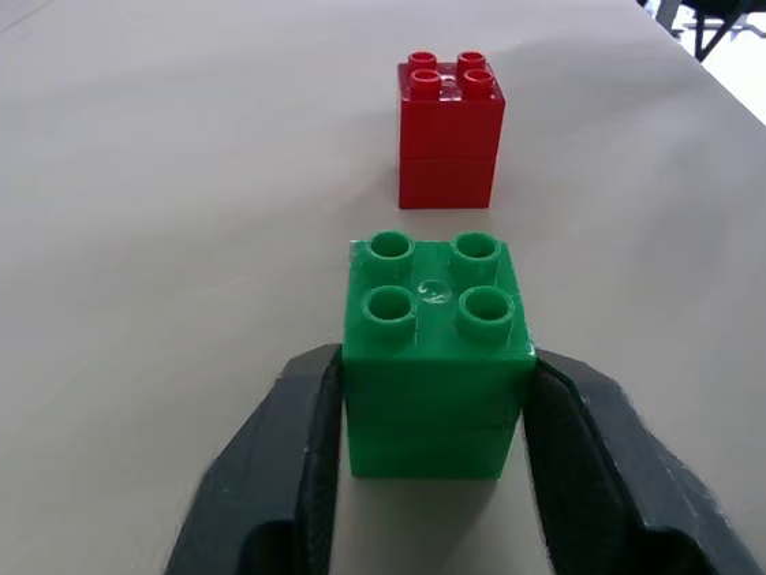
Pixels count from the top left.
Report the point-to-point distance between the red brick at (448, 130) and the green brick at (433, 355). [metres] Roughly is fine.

0.10 m.

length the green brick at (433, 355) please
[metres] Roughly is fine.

0.05 m.

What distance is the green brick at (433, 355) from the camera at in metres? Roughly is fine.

0.09 m.

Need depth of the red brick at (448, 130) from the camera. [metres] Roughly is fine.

0.17 m.

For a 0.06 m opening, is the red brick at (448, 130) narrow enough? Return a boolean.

True

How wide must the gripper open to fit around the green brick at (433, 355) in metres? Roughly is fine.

0.03 m.

